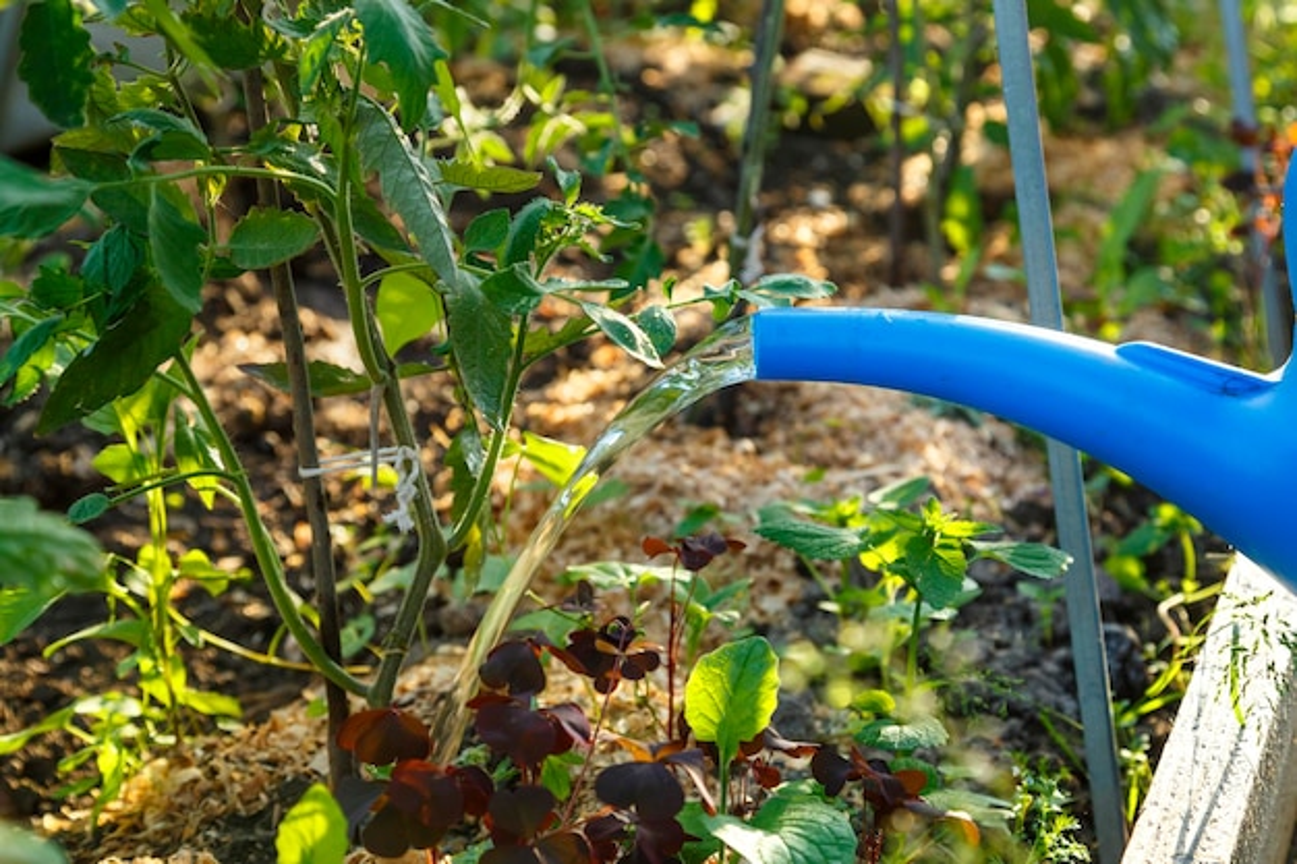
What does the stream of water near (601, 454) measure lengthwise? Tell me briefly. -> Estimated 22.1 centimetres.
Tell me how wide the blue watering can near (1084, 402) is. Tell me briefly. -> Something like 13.4 centimetres.
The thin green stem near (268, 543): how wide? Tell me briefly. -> About 0.8 centimetres.
